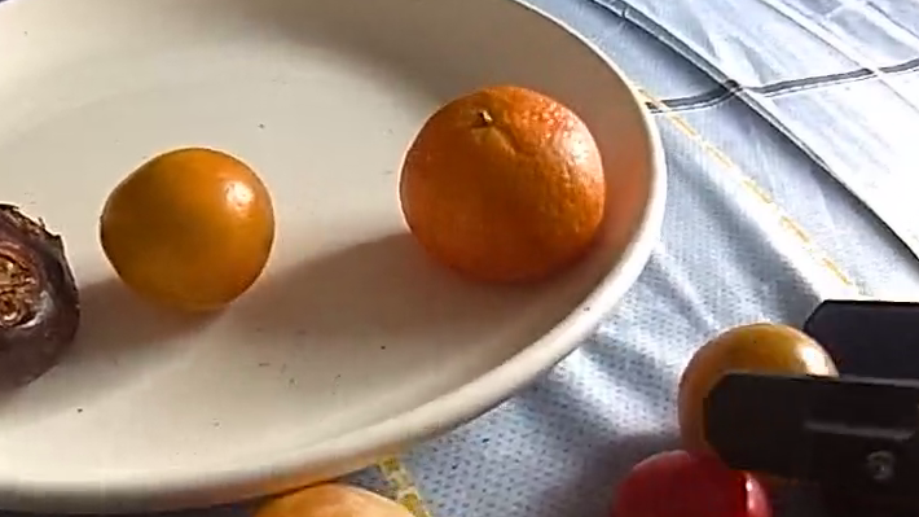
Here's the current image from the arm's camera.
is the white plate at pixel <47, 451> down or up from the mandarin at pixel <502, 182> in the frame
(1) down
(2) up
1
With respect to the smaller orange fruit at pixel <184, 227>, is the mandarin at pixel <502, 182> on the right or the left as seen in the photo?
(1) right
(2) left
1
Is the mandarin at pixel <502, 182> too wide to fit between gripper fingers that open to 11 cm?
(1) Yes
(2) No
2
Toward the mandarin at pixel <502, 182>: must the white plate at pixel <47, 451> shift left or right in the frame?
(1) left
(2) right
2
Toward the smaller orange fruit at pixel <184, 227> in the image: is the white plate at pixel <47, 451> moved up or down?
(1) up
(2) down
1
